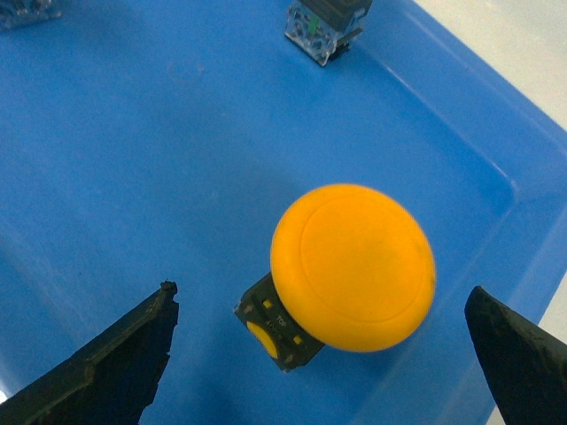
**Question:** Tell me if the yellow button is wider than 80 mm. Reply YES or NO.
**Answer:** NO

